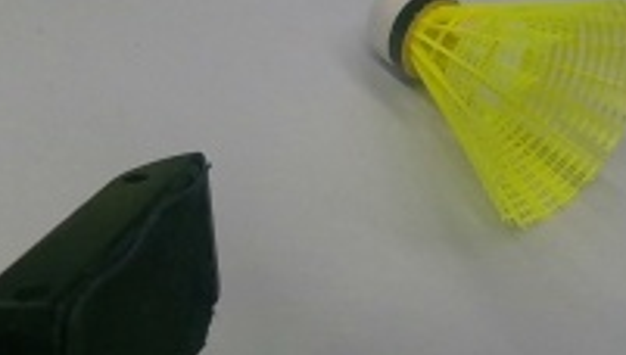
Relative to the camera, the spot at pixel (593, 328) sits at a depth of 16.3 cm.
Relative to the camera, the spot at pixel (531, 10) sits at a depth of 16.6 cm.
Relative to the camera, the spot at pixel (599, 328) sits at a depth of 16.3 cm.
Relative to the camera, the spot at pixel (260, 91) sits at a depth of 19.9 cm.
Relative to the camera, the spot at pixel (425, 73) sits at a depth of 19.1 cm.
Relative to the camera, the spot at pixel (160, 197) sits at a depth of 8.4 cm.
